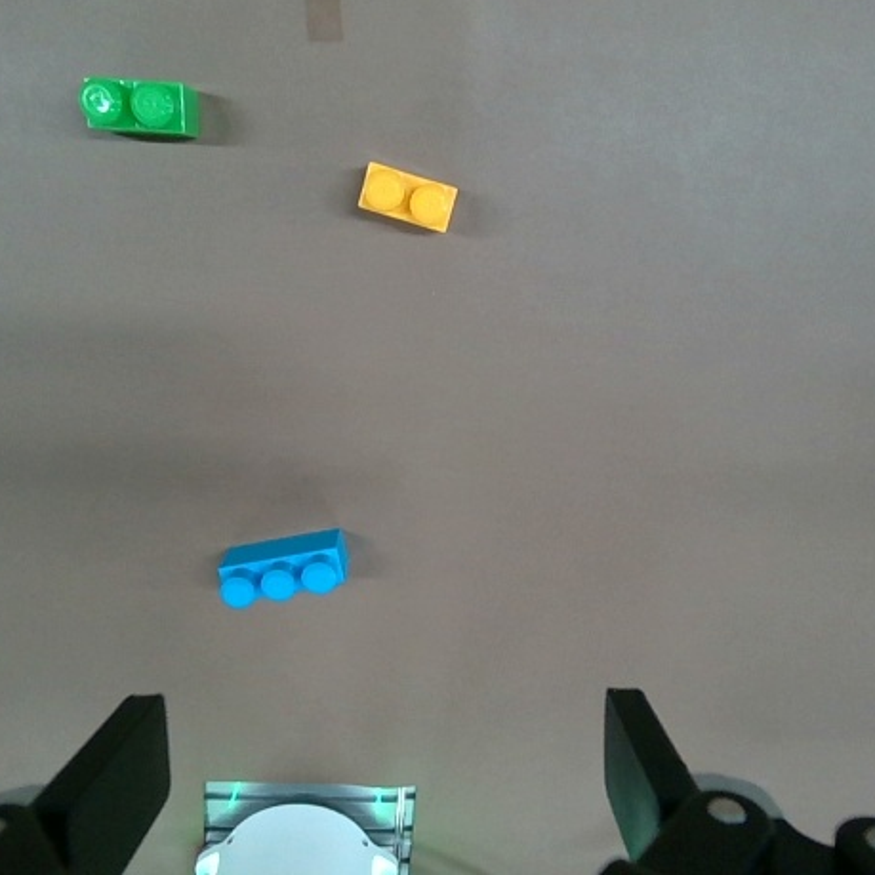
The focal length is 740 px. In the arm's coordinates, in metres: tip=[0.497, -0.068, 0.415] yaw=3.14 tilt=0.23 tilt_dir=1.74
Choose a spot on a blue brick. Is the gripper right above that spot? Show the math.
Blue brick: pixel (281, 569)
Spot straight below the gripper: (399, 339)
Error right in the image ≈ -0.100 m
Error up in the image ≈ -0.172 m
Image right, in the arm's axes = (cos(yaw), sin(yaw)) = (cos(3.14), sin(3.14)) = (-1.000, 0.002)
Image up, in the arm's axes = (-sin(yaw), cos(yaw)) = (-0.002, -1.000)
Move = error right × image right + error up × image up = -0.100 × (-1.000, 0.002) + (-0.172) × (-0.002, -1.000) = (0.100, 0.172) m
Goal = tip + move = (0.497, -0.068) + (0.100, 0.172) = (0.597, 0.104) m
Length of the move = √(0.100² + 0.172²) = 0.199 m
Lined up (within 0.02 m)? 0.199 ≥ 0.02, so no
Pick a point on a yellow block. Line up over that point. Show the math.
Yellow block: pixel (395, 193)
Spot straight below the gripper: (399, 339)
Error right in the image ≈ 0.001 m
Error up in the image ≈ 0.107 m
Image right, in the arm's axes = (cos(yaw), sin(yaw)) = (cos(3.14), sin(3.14)) = (-1.000, 0.002)
Image up, in the arm's axes = (-sin(yaw), cos(yaw)) = (-0.002, -1.000)
Move = error right × image right + error up × image up = 0.001 × (-1.000, 0.002) + 0.107 × (-0.002, -1.000) = (-0.001, -0.107) m
Goal = tip + move = (0.497, -0.068) + (-0.001, -0.107) = (0.496, -0.175) m
Length of the move = √((-0.001)² + (-0.107)²) = 0.107 m
Lined up to begin with (within 0.02 m)? 0.107 ≥ 0.02, so no
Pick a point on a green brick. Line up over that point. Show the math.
Green brick: pixel (128, 107)
Spot straight below the gripper: (399, 339)
Error right in the image ≈ -0.166 m
Error up in the image ≈ 0.164 m
Image right, in the arm's axes = (cos(yaw), sin(yaw)) = (cos(3.14), sin(3.14)) = (-1.000, 0.002)
Image up, in the arm's axes = (-sin(yaw), cos(yaw)) = (-0.002, -1.000)
Move = error right × image right + error up × image up = -0.166 × (-1.000, 0.002) + 0.164 × (-0.002, -1.000) = (0.166, -0.164) m
Goal = tip + move = (0.497, -0.068) + (0.166, -0.164) = (0.663, -0.232) m
Length of the move = √(0.166² + (-0.164)²) = 0.233 m
Lined up to begin with (within 0.02 m)? 0.233 ≥ 0.02, so no
